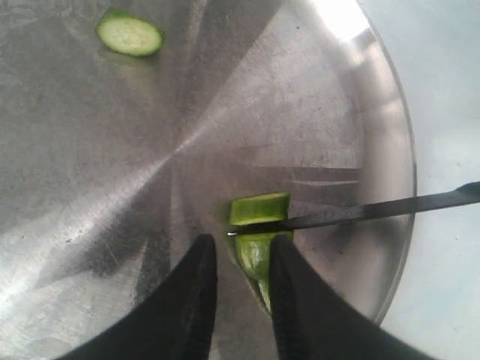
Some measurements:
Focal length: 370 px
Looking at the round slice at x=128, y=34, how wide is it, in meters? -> 0.017
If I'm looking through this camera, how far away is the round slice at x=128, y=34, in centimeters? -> 15.8
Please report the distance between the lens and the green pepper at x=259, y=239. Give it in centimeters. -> 15.6
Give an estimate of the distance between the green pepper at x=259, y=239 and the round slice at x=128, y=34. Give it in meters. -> 0.103
